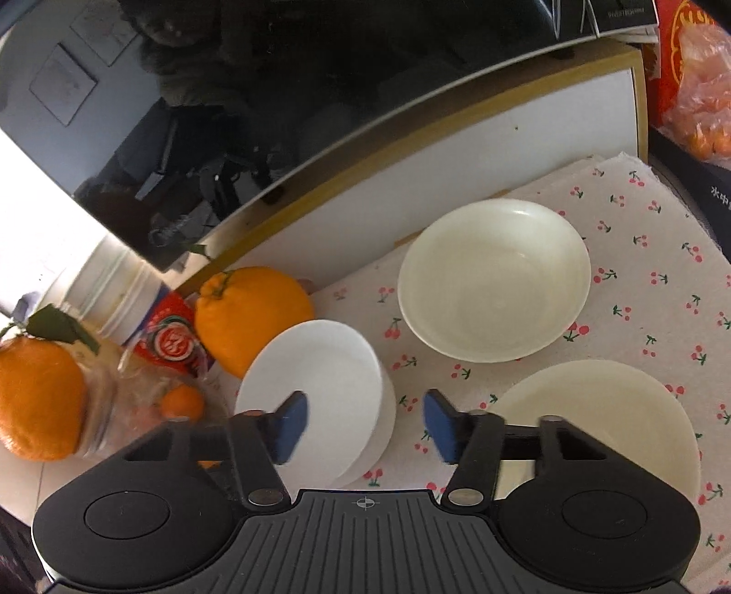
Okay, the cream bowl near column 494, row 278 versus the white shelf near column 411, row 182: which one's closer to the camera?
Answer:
the cream bowl
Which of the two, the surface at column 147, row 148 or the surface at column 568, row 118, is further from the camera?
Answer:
the surface at column 568, row 118
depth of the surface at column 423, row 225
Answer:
27.4 cm
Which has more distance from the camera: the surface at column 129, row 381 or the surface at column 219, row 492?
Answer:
the surface at column 129, row 381
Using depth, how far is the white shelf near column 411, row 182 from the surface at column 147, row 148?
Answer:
18.8 cm
